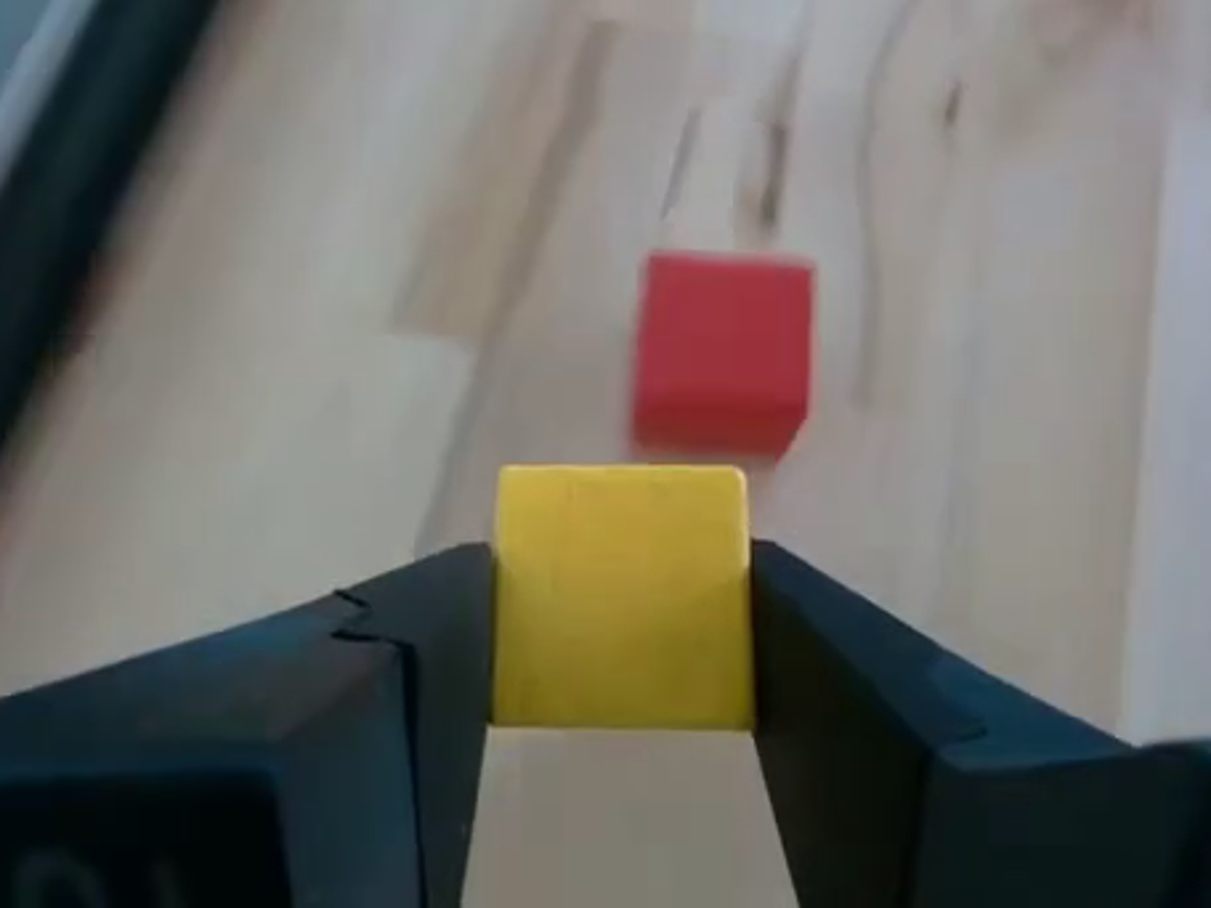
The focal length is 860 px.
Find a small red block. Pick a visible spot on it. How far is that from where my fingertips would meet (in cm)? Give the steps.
Where the fingertips would meet: pixel (608, 589), depth ≈ 11.0 cm
Small red block: pixel (723, 319), depth ≈ 15.0 cm
Forward = object depth - fingertip depth = 15.0 - 11.0 = 4.0 cm
Right of the fingertips ≈ 2.4 cm
Down from the fingertips ≈ -4.0 cm
Straight-line distance = sqrt(forward^2 + right^2 + down^2) = sqrt(4.0^2 + 2.4^2 + (-4.0)^2) = 6.1 cm
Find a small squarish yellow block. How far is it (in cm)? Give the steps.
Pixel: (622, 537)
Edge pixels: (624, 468), (624, 726)
Size in pixels = 726 - 468 = 258 px
Physical size ≈ 2.8 cm
Distance = focal length * physical size / size in pixels = 860 * 2.8 / 258 = 9.3 cm
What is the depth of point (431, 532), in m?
0.17
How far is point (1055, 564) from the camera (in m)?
0.16
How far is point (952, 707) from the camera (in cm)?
6.5
